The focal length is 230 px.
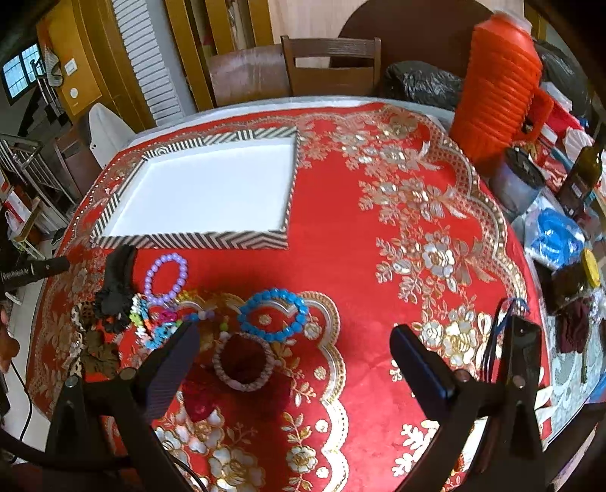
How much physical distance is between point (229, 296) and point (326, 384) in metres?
0.13

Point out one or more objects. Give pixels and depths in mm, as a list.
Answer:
- red tablecloth [341, 235]: 270 mm

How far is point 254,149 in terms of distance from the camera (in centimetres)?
37.6

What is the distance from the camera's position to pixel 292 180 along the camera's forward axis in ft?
1.04

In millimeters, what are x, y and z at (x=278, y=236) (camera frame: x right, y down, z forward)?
(-14, -23, 241)

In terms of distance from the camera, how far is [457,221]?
26.6 cm

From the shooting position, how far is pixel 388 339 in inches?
7.97

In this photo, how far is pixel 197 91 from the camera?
840mm

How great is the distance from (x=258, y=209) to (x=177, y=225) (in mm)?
121

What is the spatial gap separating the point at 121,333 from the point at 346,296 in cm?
27.8

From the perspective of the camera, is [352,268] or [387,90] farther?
[387,90]

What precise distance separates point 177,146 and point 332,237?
357mm

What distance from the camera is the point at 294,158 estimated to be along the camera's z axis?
351 millimetres

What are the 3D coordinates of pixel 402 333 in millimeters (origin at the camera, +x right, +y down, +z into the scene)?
(51, 35, 96)

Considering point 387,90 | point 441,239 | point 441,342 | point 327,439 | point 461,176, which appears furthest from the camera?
point 387,90

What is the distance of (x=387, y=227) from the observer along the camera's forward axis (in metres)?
0.27

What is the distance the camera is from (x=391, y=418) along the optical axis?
0.530 feet

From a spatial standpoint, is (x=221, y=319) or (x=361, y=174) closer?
(x=221, y=319)
